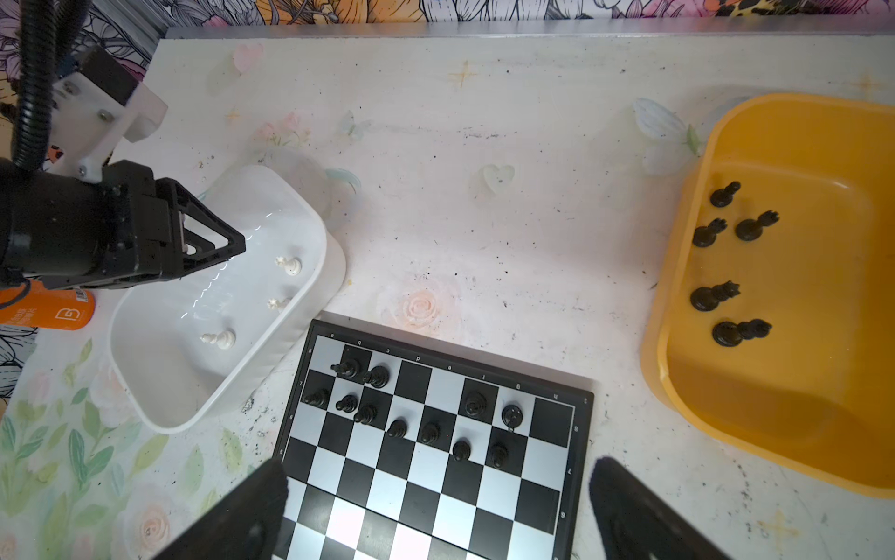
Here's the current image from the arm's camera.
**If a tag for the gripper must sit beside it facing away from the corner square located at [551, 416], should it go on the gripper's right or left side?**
Left

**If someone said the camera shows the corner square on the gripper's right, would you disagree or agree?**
Agree

